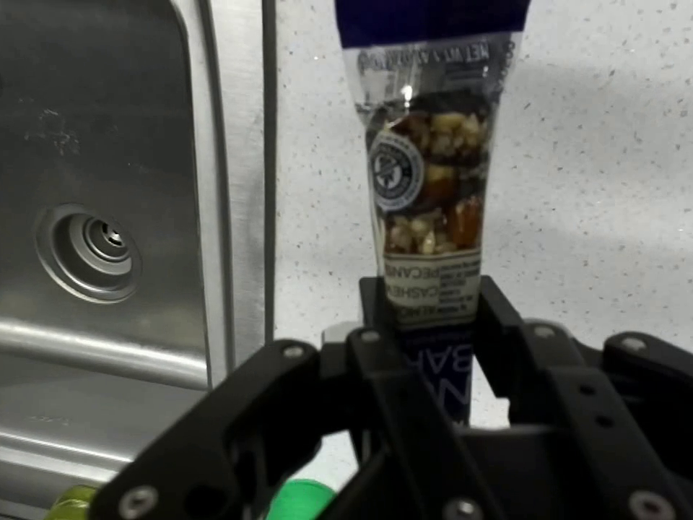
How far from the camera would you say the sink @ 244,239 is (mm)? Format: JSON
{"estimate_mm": 333}
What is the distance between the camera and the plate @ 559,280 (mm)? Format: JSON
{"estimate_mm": null}
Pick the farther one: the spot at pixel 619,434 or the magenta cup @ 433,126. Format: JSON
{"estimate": null}
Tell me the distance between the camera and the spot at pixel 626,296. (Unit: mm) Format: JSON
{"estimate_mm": 318}
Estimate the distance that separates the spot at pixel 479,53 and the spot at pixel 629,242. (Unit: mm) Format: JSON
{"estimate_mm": 226}
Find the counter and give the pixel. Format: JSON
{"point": [326, 180]}
